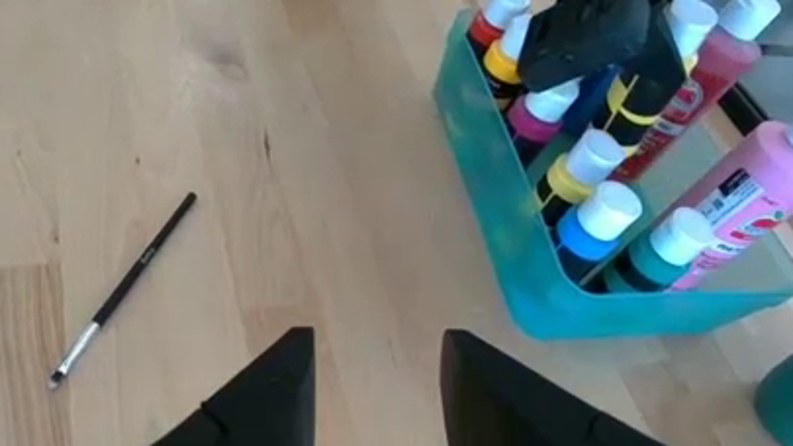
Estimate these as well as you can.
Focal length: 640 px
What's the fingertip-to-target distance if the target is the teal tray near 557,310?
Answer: 29.6 centimeters
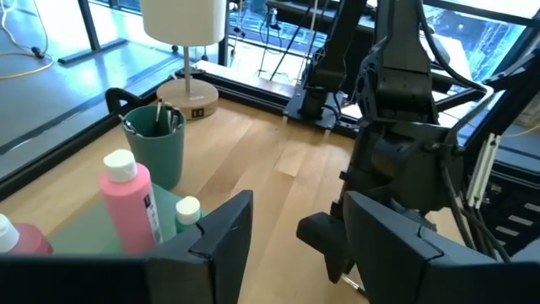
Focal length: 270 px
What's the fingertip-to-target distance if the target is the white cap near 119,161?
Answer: 22.5 centimeters
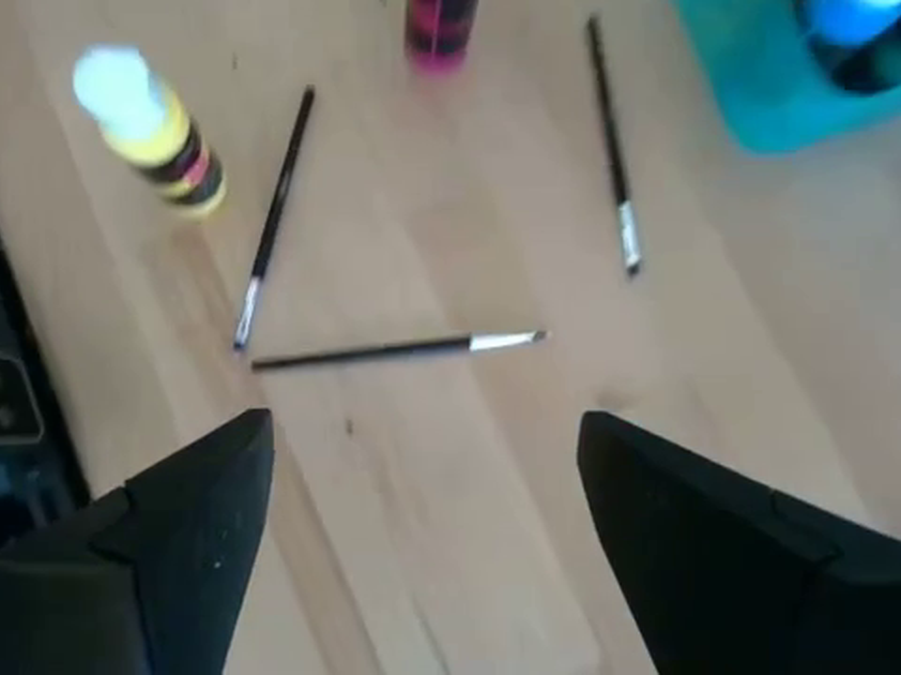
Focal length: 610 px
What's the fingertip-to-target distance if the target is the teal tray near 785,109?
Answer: 26.2 centimeters
